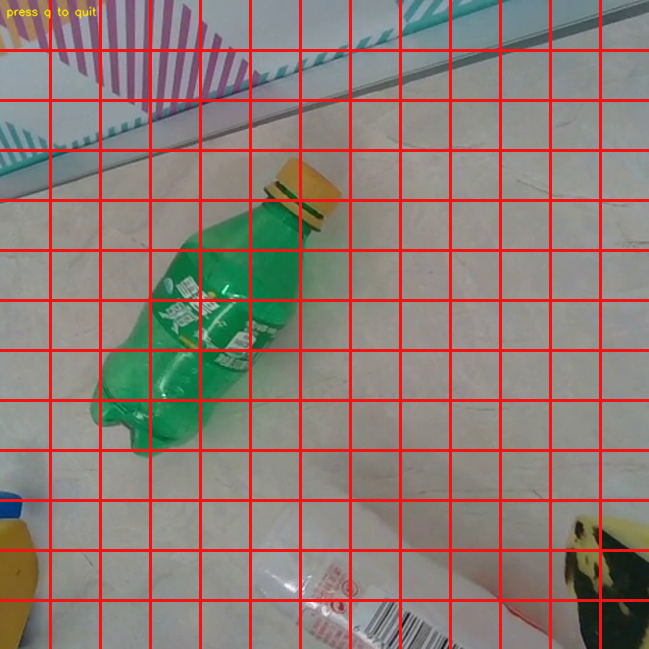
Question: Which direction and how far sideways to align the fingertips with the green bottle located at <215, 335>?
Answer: My estimate is 34 mm to the left.

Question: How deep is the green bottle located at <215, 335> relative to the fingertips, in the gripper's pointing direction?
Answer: 143 mm along the approach axis.

